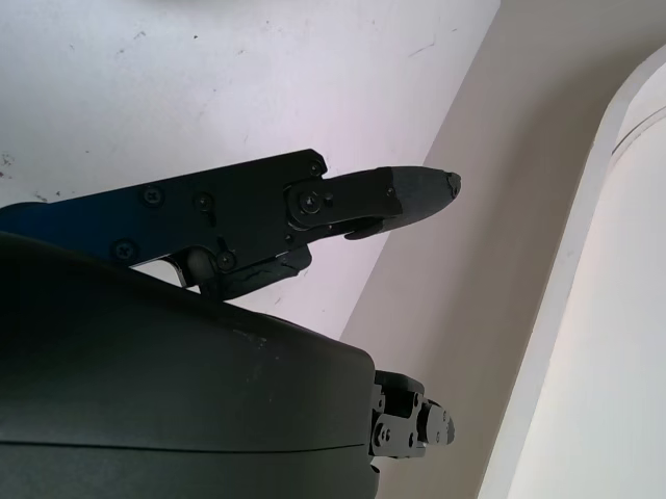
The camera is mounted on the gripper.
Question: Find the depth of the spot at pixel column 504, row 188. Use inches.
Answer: approximately 30 inches

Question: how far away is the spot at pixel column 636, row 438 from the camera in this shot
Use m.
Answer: approximately 0.69 meters

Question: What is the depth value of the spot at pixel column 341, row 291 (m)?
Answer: approximately 0.65 meters

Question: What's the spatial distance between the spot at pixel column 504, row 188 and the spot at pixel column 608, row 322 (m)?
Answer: approximately 0.31 meters

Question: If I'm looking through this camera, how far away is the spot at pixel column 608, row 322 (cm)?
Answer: approximately 74 centimeters

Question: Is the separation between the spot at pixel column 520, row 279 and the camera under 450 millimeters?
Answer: no

